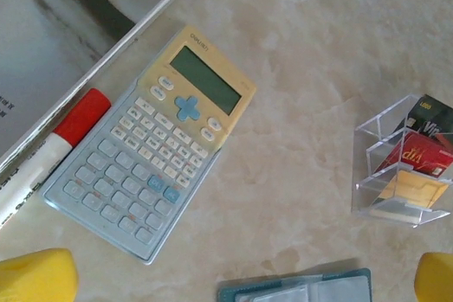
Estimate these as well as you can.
If a spotlight crossed the photo starting at the left edge, would it light the calculator before or after lighting the centre?
[A] before
[B] after

[A] before

To set a cup down right next to the calculator, which side of the image should it go on, right or left?
[A] right
[B] left

[B] left

